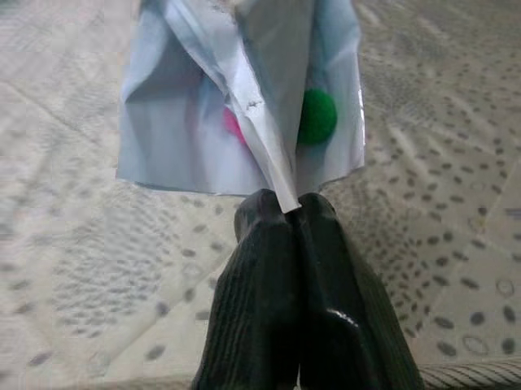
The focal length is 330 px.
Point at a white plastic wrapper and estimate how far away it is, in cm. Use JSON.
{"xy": [247, 56], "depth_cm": 9.1}
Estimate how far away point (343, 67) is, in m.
0.12
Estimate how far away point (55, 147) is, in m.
0.27
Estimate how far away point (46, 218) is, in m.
0.21
